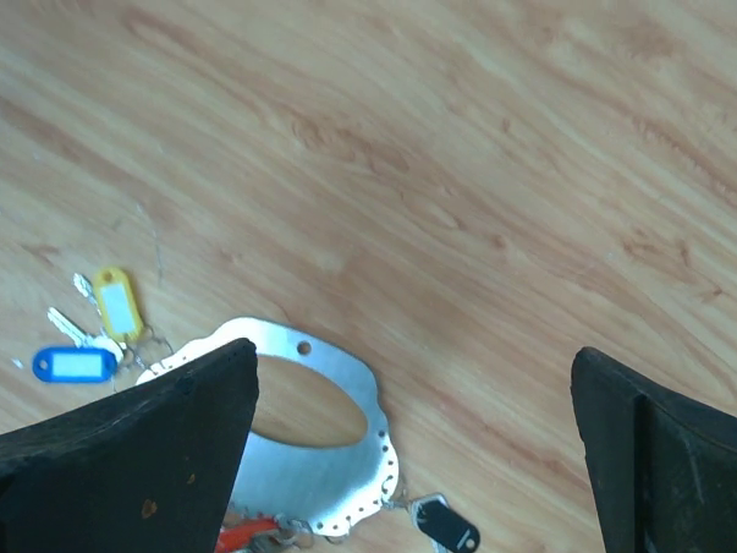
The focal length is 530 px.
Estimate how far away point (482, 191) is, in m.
0.37
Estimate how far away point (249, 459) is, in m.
0.33
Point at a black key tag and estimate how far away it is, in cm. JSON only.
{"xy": [441, 525], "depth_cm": 34.9}
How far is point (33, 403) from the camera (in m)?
0.32
